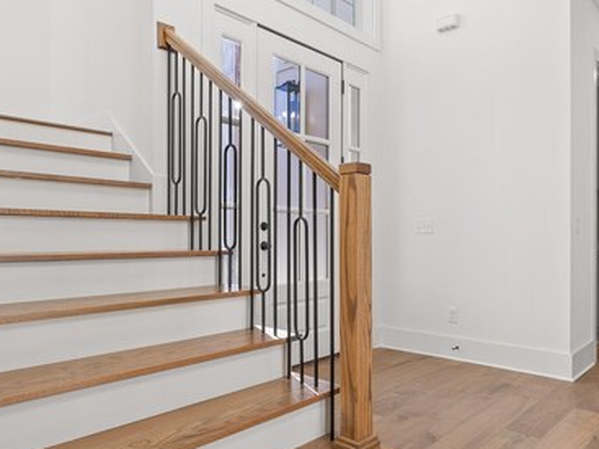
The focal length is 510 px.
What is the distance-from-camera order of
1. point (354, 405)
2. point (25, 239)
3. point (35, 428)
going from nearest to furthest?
point (35, 428) → point (354, 405) → point (25, 239)

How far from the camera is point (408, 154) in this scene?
3932mm

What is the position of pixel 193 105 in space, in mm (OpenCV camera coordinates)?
(-550, -629, 2777)

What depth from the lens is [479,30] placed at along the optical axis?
3540 mm

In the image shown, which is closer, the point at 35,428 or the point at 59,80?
the point at 35,428

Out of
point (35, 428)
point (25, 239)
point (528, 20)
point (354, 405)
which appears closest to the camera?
point (35, 428)

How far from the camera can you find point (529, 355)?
125 inches

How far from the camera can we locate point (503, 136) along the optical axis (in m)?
3.38

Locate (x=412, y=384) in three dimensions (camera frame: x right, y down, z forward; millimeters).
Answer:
(693, 976, 2997)

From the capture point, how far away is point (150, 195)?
2748 millimetres

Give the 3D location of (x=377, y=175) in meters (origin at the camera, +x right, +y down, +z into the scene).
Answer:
(0.65, -0.39, 4.07)

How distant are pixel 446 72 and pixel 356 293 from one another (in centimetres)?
260

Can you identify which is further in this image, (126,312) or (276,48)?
(276,48)

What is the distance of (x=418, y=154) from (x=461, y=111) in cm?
45

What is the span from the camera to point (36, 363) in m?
1.59

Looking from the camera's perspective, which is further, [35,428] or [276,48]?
[276,48]

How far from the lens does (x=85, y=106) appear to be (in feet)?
10.9

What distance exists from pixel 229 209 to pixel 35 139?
1056 millimetres

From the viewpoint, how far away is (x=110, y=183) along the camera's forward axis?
2547mm

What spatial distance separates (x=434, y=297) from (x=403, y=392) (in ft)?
3.50

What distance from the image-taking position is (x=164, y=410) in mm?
1635

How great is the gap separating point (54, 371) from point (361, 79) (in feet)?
10.3

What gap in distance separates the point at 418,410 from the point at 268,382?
3.39ft
